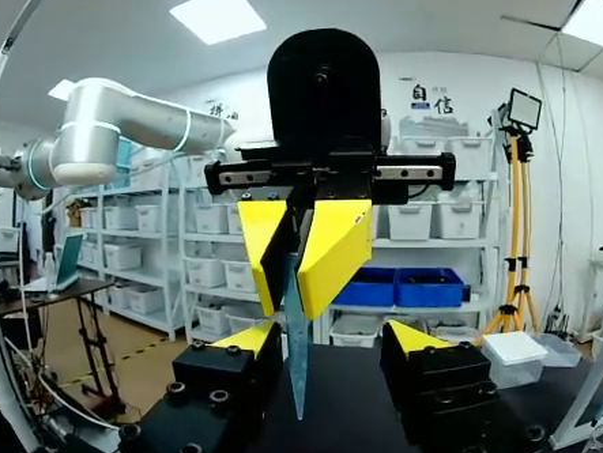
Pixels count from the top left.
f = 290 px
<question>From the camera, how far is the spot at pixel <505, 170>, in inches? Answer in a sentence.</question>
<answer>The range from the camera to the spot at pixel <505, 170> is 57.2 in.</answer>
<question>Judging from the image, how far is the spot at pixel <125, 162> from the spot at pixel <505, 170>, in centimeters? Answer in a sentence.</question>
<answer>Taking depth into account, the spot at pixel <125, 162> and the spot at pixel <505, 170> are 394.6 cm apart.</answer>
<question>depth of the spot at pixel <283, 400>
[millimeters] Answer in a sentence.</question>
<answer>The estimated depth of the spot at pixel <283, 400> from the camera is 437 mm.</answer>
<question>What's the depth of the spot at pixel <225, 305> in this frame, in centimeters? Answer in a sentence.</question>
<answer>In this image, the depth of the spot at pixel <225, 305> is roughly 233.6 cm.</answer>
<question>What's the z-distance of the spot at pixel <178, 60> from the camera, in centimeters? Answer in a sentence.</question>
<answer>The spot at pixel <178, 60> appears at a camera distance of 235.5 cm.</answer>
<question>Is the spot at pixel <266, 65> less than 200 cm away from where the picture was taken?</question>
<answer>nope</answer>
